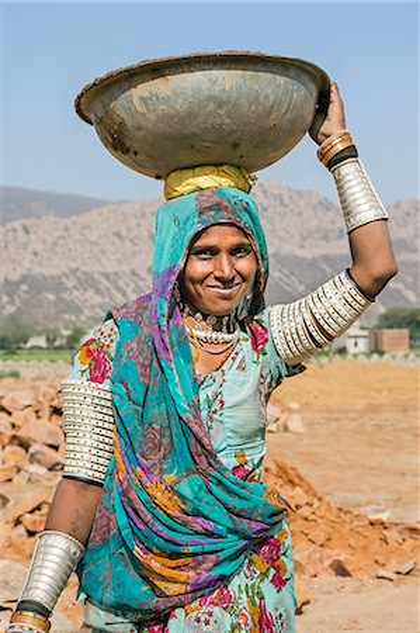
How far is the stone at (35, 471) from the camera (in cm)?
1317.2
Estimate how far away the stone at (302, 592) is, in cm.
763.3
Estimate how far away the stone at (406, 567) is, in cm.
902.3
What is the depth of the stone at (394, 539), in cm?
992.2
